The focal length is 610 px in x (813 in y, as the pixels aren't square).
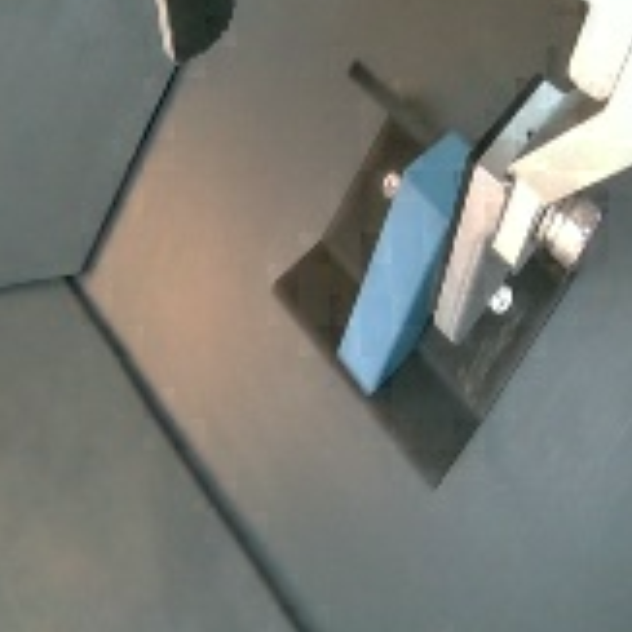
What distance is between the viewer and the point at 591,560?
316 millimetres

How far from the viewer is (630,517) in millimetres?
308

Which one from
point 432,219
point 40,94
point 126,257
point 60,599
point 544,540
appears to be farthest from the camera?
point 126,257

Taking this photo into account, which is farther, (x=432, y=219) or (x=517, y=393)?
(x=517, y=393)

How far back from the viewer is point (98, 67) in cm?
39.5

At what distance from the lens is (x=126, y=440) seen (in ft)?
1.340

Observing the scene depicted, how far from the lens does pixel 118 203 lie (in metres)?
0.436

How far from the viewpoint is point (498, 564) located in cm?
33.4

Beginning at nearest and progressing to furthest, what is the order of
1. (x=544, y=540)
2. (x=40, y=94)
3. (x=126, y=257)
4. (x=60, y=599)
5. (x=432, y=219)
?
(x=432, y=219), (x=544, y=540), (x=60, y=599), (x=40, y=94), (x=126, y=257)

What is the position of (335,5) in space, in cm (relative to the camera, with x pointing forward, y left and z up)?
(36.2, -1.2, 14.3)

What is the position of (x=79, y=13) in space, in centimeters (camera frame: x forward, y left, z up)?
(37.9, 15.5, 14.9)

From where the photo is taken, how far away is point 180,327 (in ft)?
1.365

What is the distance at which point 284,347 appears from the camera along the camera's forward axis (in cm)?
38.3

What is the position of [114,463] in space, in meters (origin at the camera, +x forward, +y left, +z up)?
(0.401, 0.134, -0.073)

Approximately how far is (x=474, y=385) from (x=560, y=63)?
0.134 m

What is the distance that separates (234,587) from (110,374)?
0.142 m

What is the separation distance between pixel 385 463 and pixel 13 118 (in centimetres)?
29.8

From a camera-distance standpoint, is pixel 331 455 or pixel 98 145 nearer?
pixel 331 455

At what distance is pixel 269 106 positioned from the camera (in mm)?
382

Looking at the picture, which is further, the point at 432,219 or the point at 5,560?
the point at 5,560

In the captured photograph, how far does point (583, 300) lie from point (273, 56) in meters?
0.213

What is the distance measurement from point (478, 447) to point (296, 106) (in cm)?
18.6

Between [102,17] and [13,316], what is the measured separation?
177mm
